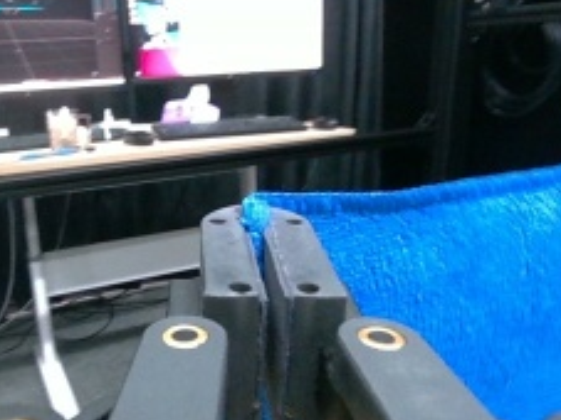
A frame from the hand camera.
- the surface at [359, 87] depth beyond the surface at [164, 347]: 2.5 m
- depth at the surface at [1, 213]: 1.8 m
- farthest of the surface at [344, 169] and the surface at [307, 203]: the surface at [344, 169]
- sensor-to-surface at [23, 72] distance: 1.4 m
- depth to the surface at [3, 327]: 1.8 m
